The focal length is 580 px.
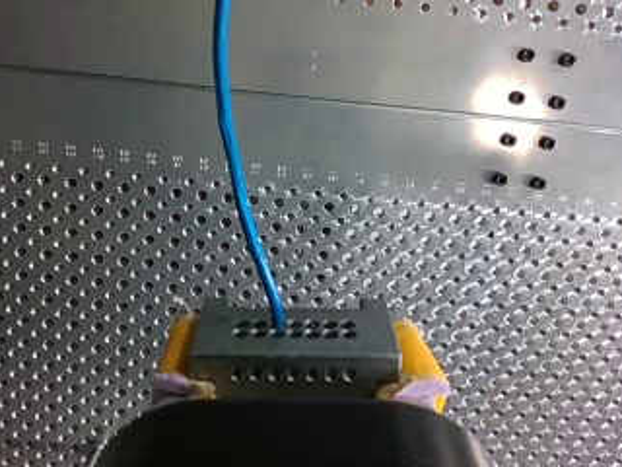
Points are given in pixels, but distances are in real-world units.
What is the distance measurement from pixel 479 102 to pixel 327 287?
0.18 m

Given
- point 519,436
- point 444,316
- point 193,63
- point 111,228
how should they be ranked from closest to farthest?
1. point 193,63
2. point 111,228
3. point 444,316
4. point 519,436

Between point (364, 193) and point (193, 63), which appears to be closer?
point (193, 63)

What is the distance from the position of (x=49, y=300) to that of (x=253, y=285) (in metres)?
0.17

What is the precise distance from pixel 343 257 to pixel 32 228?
0.808 ft

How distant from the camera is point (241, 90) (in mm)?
432

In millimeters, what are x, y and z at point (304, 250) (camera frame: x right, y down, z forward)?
(-5, 13, 468)

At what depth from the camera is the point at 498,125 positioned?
0.45 m

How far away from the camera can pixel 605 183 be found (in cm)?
46.4

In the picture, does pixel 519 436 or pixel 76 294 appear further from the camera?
pixel 519 436

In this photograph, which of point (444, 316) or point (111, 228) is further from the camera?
point (444, 316)

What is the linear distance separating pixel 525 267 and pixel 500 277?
21 millimetres

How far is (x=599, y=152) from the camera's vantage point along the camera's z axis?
45.6cm

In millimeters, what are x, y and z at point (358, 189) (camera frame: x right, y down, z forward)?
(37, -34, 456)

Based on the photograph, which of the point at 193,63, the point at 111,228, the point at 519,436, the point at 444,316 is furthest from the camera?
the point at 519,436

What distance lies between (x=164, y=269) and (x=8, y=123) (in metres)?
0.16

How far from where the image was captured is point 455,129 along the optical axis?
446 mm

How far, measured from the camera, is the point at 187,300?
0.48 metres

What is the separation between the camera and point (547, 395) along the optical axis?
0.52 m

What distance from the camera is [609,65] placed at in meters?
0.44

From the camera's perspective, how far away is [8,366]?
48.4cm

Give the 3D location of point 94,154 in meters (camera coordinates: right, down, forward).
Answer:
(-0.164, -0.059, 0.438)

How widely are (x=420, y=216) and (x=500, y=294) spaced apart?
0.10 meters
